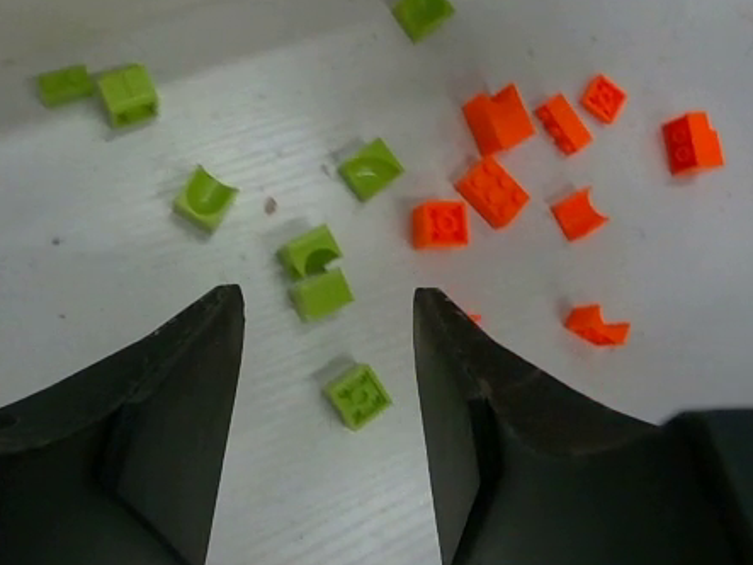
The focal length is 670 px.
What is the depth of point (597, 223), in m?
0.263
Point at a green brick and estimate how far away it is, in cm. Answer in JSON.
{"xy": [356, 393], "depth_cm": 22.3}
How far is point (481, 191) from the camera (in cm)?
24.9
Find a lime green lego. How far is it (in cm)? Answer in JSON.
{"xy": [424, 7], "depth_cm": 25.6}
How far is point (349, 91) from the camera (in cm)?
25.1
